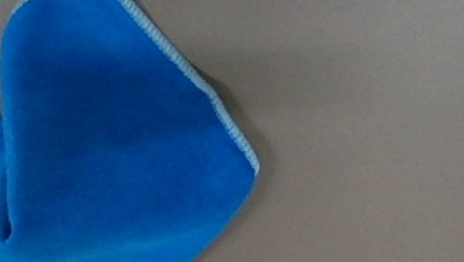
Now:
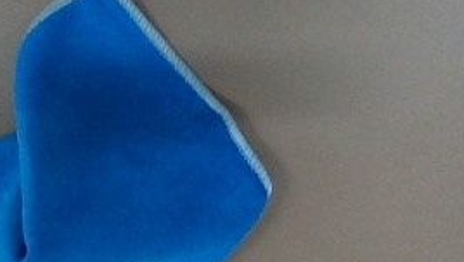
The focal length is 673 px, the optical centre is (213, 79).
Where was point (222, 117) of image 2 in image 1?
[208, 96]
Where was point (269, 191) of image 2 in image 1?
[256, 170]
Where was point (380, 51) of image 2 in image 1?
[365, 27]
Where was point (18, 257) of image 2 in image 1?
[3, 236]
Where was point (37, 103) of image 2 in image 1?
[21, 83]
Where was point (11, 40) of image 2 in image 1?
out of view
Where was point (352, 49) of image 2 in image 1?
[337, 25]
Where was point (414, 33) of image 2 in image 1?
[399, 9]
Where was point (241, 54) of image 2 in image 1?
[226, 32]
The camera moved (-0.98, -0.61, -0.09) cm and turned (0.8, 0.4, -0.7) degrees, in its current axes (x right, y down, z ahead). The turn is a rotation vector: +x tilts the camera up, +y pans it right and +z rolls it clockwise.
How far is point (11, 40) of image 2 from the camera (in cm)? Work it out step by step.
Same point in image 1: out of view, so can't triangulate
Estimated depth ≈ 36.8 cm
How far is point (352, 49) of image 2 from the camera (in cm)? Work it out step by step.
Same point in image 1: (337, 25)
Lens distortion: small
Corrected for the turn = (337, 25) rotated by (-0.8, -0.4, 0.7) degrees = (333, 36)
Disparity in x = 333 − 352 = -19 px
Pixels from centre = 333 − 213 = 120 px
Depth = (focal length × move right − pixels from centre × move ahead) / disparity = (673 × (-0.98) − 120 × (-0.09)) / (-19) = (-659.54 − (-10.8)) / (-19) = -648.74 / (-19) = 34.1 cm
